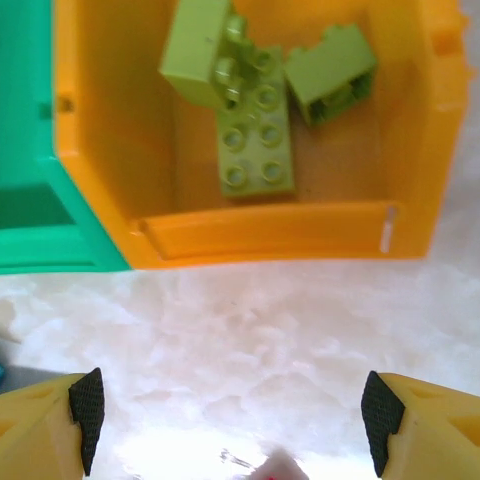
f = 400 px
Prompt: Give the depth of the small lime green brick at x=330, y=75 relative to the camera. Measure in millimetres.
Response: 150 mm, roughly.

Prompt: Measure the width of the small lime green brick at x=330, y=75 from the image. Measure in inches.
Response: I'd put it at 1.3 in.

